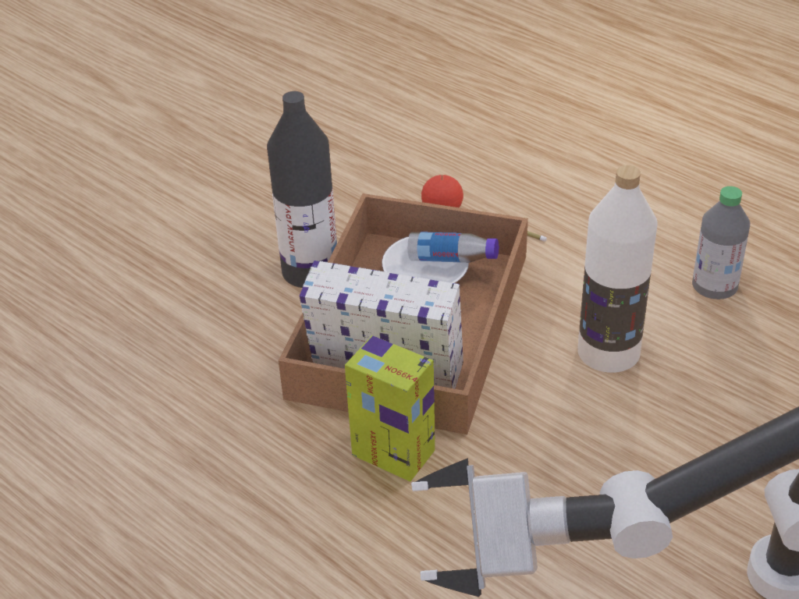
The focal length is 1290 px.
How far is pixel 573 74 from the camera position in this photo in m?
2.36

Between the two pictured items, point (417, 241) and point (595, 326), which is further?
point (417, 241)

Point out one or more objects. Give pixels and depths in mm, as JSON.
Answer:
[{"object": "box", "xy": [382, 313], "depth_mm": 1653}]

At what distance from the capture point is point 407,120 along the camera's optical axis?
7.435 ft

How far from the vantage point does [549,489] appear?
5.365ft

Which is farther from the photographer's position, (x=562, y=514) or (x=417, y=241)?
(x=417, y=241)

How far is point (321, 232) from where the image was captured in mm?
1878

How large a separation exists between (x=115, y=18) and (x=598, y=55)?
958mm

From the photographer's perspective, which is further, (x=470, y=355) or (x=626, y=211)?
(x=470, y=355)

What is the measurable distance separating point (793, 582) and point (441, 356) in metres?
0.52

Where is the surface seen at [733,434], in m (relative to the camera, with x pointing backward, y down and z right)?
(-1.696, 0.177, 0.440)

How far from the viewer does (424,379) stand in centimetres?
157.3

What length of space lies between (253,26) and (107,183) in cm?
54.4

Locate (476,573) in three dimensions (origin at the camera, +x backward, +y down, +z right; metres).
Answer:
(-1.375, 0.293, 0.082)

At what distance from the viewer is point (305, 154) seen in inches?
70.20

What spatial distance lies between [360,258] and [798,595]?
82.8cm

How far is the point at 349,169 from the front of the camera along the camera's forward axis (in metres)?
2.16

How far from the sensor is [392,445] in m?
1.62
